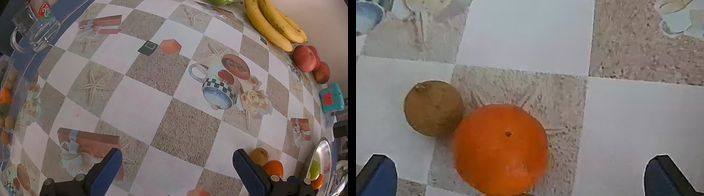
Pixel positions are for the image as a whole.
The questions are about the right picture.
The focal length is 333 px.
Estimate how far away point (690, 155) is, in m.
0.12
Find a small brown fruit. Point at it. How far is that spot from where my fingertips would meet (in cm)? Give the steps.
Where the fingertips would meet: pixel (520, 159), depth ≈ 12.9 cm
Small brown fruit: pixel (434, 109), depth ≈ 13.6 cm
Forward = object depth - fingertip depth = 13.6 - 12.9 = 0.7 cm
Right of the fingertips ≈ -3.6 cm
Down from the fingertips ≈ -1.9 cm
Distance = sqrt(forward^2 + right^2 + down^2) = sqrt(0.7^2 + (-3.6)^2 + (-1.9)^2) = 4.1 cm
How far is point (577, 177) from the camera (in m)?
0.13
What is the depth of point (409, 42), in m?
0.18
